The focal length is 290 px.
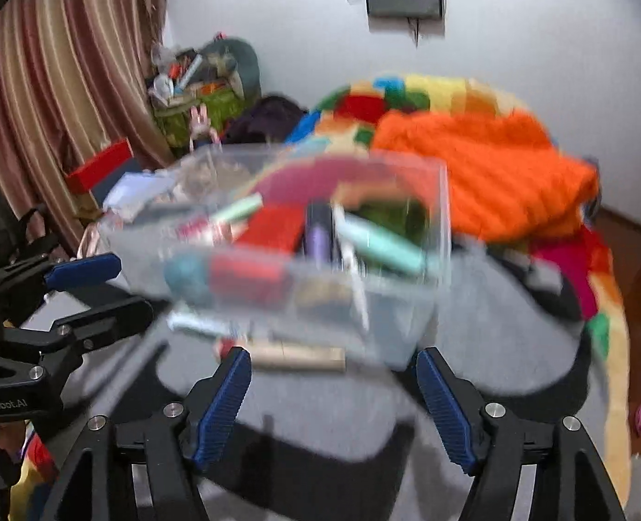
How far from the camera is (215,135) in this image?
111.9 cm

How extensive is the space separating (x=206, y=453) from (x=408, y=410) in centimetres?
12.0

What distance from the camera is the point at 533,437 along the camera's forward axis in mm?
55

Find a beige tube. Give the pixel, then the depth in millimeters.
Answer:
(298, 358), 158 millimeters

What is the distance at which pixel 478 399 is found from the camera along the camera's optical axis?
2.86 inches

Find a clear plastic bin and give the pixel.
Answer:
(412, 316)

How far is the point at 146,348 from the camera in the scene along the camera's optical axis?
18.3 cm

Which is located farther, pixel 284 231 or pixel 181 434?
pixel 284 231

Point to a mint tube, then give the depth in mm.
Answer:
[384, 247], 206 mm

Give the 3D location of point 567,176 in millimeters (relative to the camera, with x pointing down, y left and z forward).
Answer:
(-151, -409, 330)

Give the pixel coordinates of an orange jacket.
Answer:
[486, 177]

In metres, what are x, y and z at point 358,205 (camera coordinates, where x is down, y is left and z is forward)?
(-0.049, -0.033, 0.247)

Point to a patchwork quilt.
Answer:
(402, 99)

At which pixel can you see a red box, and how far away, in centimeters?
(273, 226), 25.9 centimeters

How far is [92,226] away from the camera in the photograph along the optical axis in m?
0.67

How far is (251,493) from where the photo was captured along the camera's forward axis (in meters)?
0.11

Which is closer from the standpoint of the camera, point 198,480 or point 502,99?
point 198,480

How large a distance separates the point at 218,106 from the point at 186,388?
5.805 ft

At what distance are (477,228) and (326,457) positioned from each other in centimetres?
36.8

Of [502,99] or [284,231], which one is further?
[502,99]

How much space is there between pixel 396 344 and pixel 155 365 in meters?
0.17

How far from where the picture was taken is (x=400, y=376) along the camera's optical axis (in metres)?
0.16

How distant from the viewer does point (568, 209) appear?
341mm
